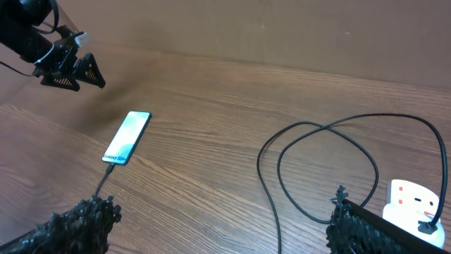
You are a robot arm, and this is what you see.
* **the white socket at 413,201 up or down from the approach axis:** down
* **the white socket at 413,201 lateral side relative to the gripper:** right
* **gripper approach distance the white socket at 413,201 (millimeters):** 206
